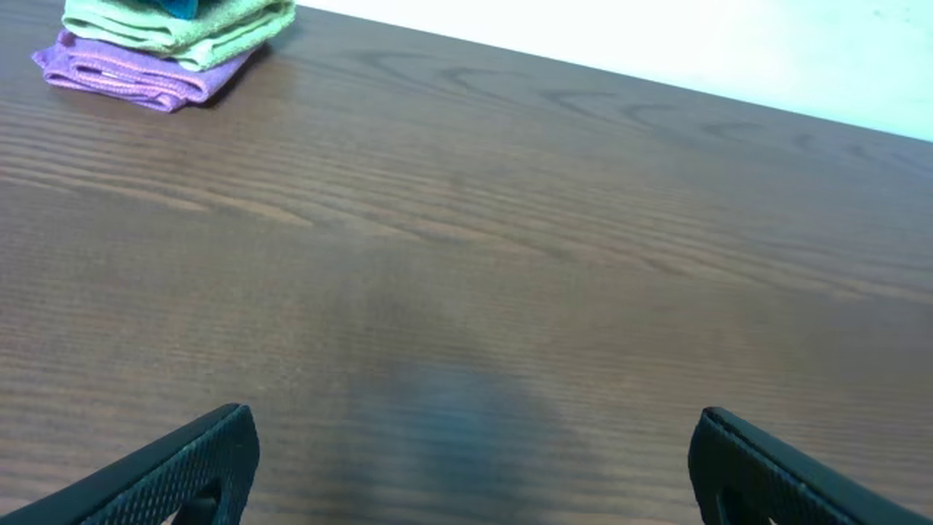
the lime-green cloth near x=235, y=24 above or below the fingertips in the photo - Above
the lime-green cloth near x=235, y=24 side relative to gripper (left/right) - Left
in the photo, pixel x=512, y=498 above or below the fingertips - Below
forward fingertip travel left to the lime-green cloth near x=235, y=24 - 14 inches
